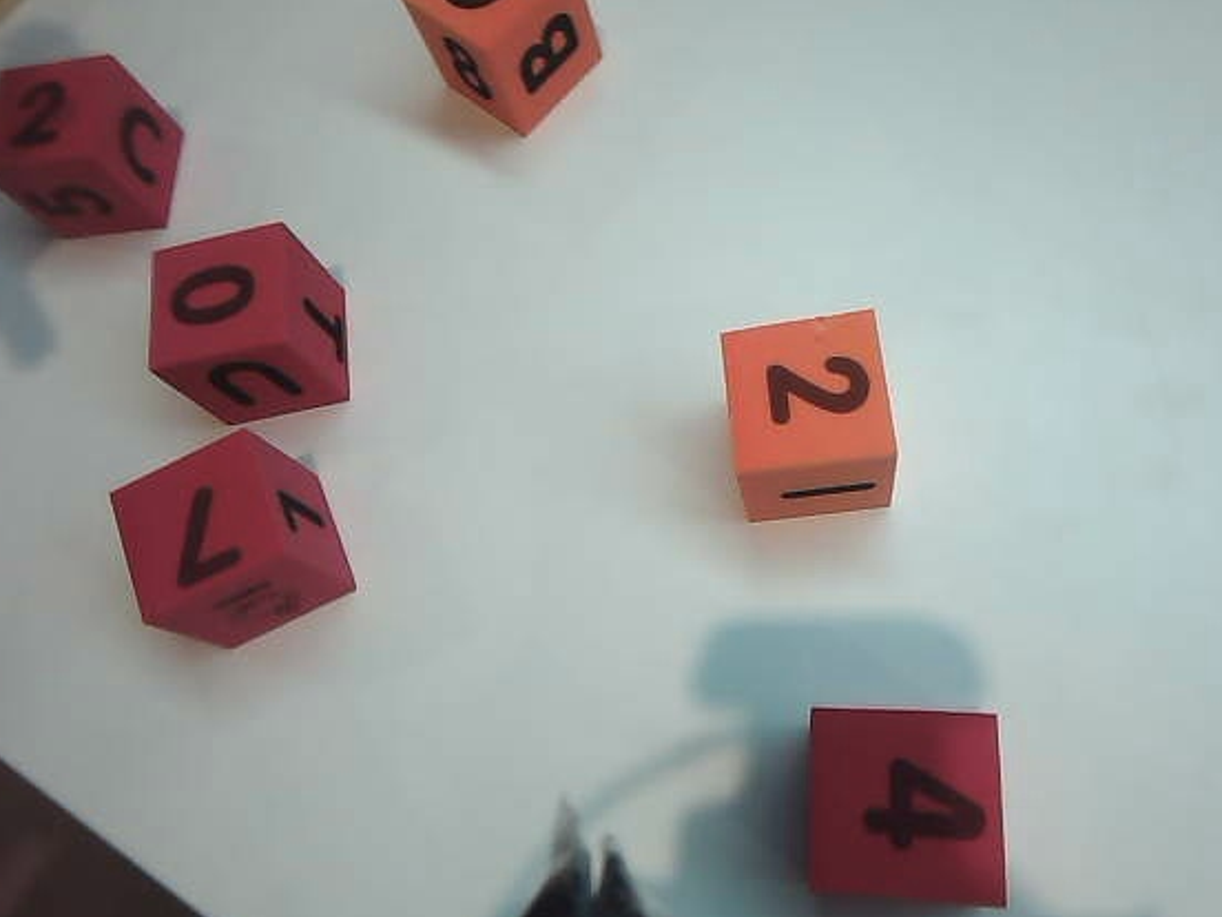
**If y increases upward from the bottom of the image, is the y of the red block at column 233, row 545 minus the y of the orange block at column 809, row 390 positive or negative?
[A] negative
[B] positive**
[A] negative

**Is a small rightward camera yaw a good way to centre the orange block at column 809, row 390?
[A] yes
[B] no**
[A] yes

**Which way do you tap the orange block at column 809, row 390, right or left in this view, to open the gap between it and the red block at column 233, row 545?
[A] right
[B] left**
[A] right

